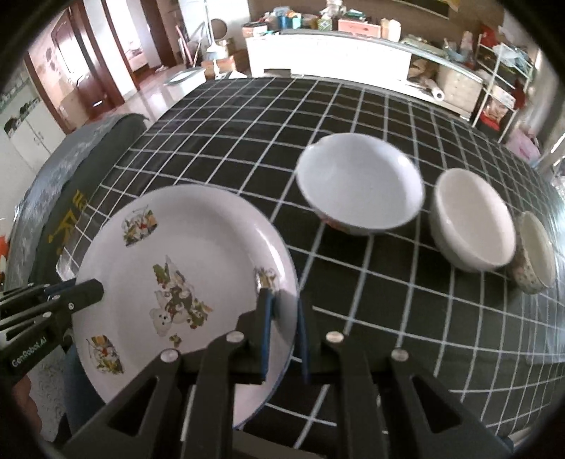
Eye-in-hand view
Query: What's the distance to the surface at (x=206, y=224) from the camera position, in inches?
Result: 6.1 inches
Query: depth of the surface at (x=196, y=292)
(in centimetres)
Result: 14.8 centimetres
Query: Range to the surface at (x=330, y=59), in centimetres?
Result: 108.3 centimetres
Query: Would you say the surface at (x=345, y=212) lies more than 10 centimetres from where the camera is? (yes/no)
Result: yes
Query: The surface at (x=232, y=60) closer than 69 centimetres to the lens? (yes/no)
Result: no
